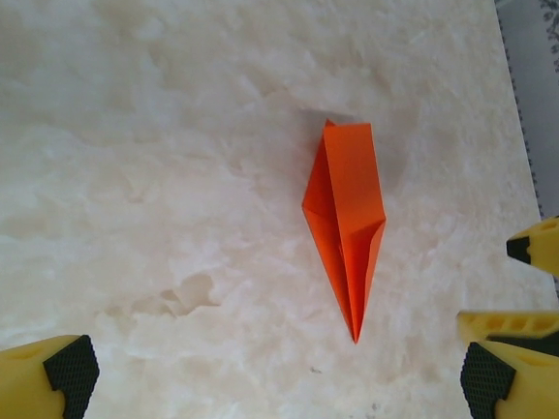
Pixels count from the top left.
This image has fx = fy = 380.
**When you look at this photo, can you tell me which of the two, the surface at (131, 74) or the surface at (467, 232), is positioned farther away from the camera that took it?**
The surface at (467, 232)

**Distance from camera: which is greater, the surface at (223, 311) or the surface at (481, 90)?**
The surface at (481, 90)

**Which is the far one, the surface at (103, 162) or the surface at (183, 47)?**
The surface at (183, 47)

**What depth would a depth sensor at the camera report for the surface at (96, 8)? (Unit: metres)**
0.275 metres

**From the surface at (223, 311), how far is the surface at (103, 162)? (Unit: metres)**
0.137 metres

